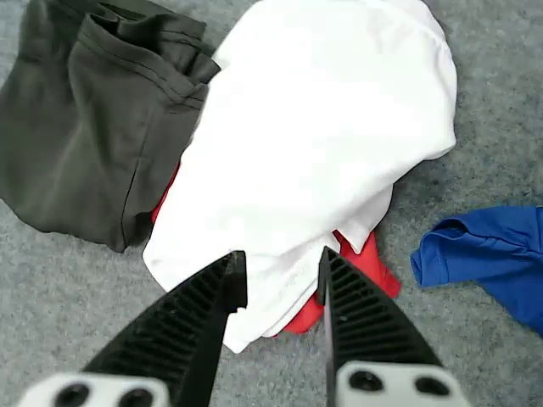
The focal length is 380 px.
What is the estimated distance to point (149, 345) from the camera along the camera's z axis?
8.7 centimetres

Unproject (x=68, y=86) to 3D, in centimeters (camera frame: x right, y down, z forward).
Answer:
(-15.6, -9.1, 31.3)

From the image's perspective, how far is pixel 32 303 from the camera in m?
0.33

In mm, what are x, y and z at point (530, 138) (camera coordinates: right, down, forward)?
(186, -42, 266)

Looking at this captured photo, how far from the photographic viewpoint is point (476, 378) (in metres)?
0.28

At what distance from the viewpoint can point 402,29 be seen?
0.779 feet

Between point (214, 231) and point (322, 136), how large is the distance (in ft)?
0.31

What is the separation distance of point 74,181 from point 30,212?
0.04 metres

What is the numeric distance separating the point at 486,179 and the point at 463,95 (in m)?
0.06

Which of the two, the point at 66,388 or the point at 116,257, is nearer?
the point at 66,388

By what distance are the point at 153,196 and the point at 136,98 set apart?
0.07 meters

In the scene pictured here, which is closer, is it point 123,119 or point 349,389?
point 349,389

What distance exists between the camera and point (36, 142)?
0.32 meters

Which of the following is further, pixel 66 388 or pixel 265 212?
pixel 265 212

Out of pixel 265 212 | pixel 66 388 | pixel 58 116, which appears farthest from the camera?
pixel 58 116

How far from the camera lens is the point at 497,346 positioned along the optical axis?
0.893ft

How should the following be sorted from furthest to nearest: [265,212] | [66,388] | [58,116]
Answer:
[58,116] → [265,212] → [66,388]

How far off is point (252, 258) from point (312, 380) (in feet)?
0.39

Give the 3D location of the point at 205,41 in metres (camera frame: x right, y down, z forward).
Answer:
(-0.043, -0.124, 0.303)

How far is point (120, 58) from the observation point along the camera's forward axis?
286 millimetres

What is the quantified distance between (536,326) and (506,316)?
0.065ft

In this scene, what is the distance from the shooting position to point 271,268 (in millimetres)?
243

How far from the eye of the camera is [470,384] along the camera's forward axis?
27.5 cm
